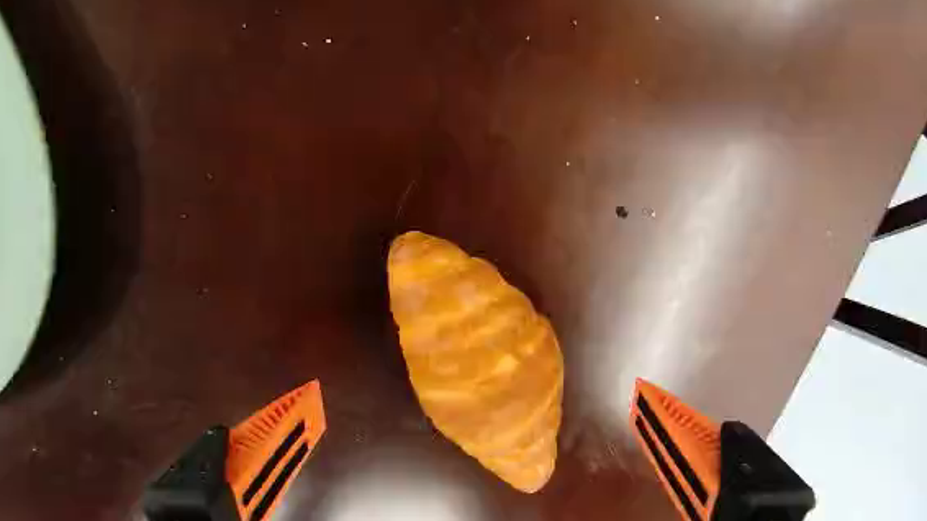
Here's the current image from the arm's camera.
Check whether the width of the croissant is under 3 cm.
[A] No
[B] Yes
-> [A] No
From the camera, how far is the croissant?
[A] 26.4 cm
[B] 9.2 cm
[C] 15.5 cm
-> [C] 15.5 cm
How big is the croissant along its longest side?
[A] 11.0 cm
[B] 5.5 cm
-> [A] 11.0 cm
